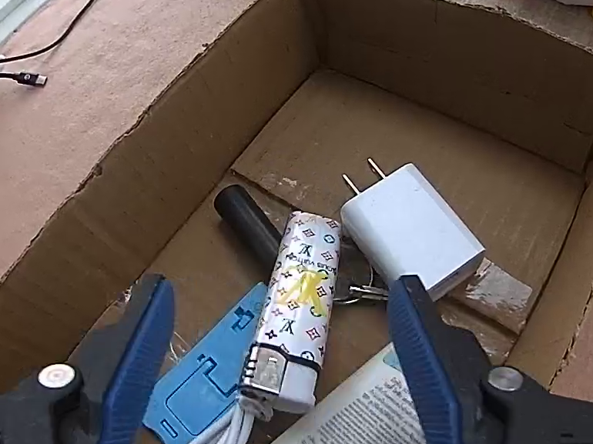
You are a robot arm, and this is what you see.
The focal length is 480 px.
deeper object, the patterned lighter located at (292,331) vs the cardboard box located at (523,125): cardboard box
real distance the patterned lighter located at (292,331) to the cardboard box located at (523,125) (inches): 5.2
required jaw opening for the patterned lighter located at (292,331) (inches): 0.9
